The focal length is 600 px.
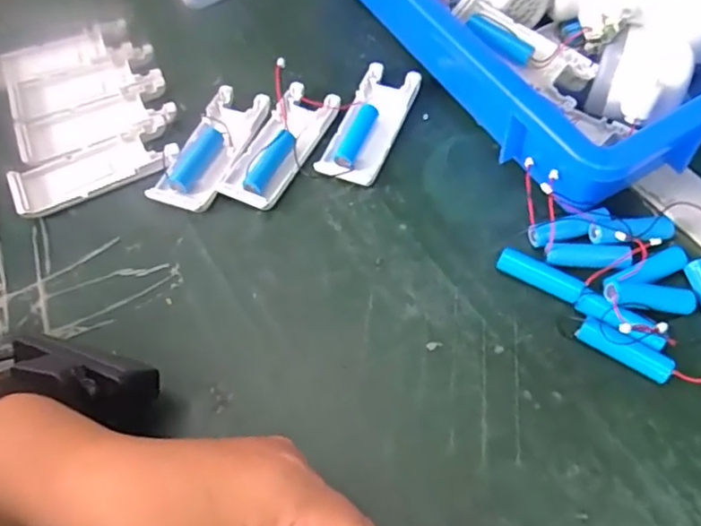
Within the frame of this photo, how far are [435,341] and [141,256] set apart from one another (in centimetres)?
19.0

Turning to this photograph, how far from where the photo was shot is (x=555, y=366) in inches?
13.01

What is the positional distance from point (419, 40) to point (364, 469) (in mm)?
296

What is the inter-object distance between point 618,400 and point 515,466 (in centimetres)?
6.6

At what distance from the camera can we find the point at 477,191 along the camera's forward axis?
39.0 cm

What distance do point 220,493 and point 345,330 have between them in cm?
14.0

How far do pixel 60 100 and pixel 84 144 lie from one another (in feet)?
0.184

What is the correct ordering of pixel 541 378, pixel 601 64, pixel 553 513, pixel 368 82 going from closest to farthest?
1. pixel 553 513
2. pixel 541 378
3. pixel 601 64
4. pixel 368 82

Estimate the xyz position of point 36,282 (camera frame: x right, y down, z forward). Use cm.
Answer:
(-18.9, 1.1, 38.1)

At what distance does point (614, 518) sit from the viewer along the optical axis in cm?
29.1

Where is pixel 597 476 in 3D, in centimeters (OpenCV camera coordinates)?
(12.5, 10.7, 30.1)

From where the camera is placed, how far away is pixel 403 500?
0.306 m

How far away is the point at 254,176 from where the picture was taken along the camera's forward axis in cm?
39.2

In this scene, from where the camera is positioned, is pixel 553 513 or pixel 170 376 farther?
pixel 170 376

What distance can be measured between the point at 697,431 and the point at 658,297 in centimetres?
7.3

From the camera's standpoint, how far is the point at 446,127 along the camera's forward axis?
419 mm

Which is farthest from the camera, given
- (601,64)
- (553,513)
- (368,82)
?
(368,82)

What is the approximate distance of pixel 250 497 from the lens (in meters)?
0.227

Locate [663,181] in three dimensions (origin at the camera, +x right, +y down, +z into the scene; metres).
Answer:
(0.204, -0.053, 0.379)

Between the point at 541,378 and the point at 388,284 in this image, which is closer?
the point at 541,378

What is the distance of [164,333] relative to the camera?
35.9 cm

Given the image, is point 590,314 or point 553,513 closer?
point 553,513

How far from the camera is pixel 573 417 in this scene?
316 mm
